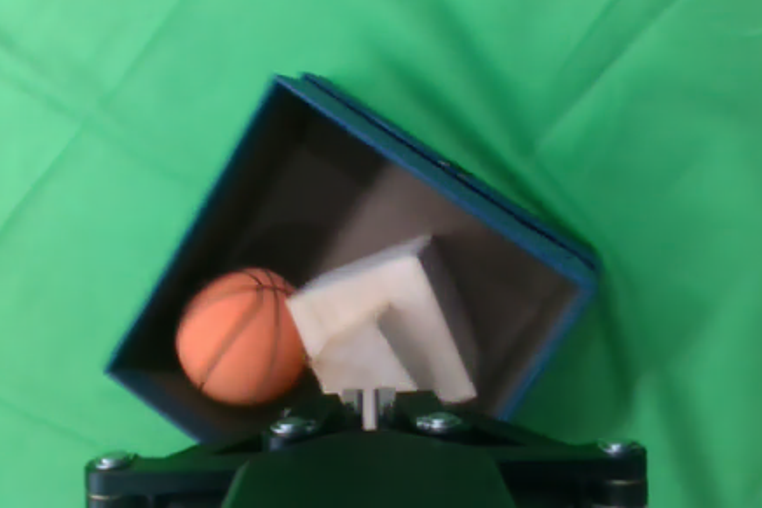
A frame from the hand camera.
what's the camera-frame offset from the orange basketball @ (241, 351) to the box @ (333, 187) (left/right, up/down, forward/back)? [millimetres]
36 mm right; 68 mm up; 48 mm forward.

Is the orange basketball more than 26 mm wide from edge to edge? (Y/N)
Y.

